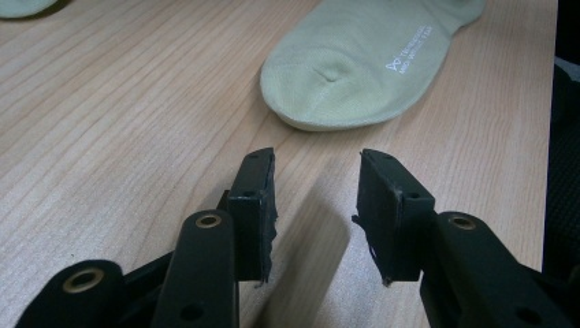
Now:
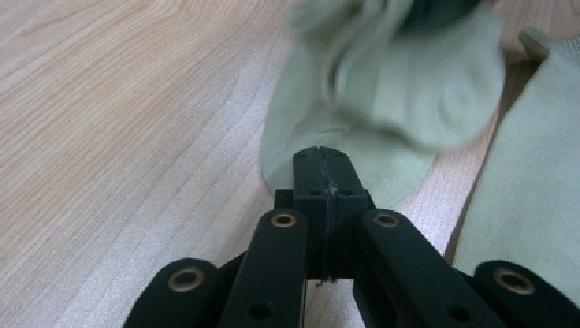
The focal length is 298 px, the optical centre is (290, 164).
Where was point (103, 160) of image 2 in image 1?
out of view
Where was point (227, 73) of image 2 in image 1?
out of view
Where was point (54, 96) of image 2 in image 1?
out of view
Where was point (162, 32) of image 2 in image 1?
out of view
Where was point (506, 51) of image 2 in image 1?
out of view
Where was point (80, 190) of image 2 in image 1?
out of view
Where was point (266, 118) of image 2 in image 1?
out of view
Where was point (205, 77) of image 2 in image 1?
out of view
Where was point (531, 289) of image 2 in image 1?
on the gripper
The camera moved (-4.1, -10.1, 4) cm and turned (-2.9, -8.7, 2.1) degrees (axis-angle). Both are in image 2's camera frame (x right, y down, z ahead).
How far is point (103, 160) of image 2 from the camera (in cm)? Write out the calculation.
Same point in image 1: out of view, so can't triangulate
Depth by eye: about 11.3 cm
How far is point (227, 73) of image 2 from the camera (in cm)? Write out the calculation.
Same point in image 1: out of view, so can't triangulate
Depth by eye: about 13.3 cm
